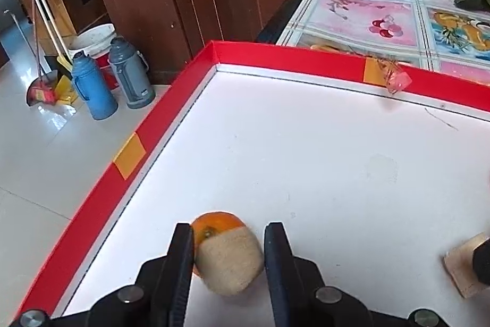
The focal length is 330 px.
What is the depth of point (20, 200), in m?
1.314
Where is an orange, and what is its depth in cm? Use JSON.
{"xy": [217, 224], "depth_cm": 14.0}
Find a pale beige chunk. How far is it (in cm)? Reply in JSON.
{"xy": [230, 267], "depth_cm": 12.0}
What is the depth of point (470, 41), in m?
0.278
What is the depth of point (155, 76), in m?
1.691
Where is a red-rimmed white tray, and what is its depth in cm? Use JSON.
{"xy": [337, 62], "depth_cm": 22.9}
